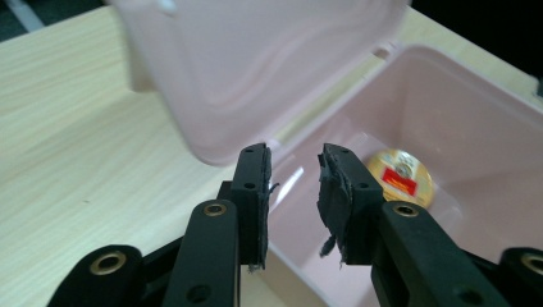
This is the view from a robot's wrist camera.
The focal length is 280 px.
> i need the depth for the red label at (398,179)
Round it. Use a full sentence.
The red label at (398,179) sits 0.28 m from the camera.
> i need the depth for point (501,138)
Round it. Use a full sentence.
Point (501,138) sits 0.23 m from the camera.
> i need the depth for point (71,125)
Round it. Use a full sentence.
Point (71,125) sits 0.30 m from the camera.
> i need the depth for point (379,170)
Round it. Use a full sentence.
Point (379,170) sits 0.28 m from the camera.
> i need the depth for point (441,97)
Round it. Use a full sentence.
Point (441,97) sits 0.25 m from the camera.
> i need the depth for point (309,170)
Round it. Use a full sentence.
Point (309,170) sits 0.30 m from the camera.
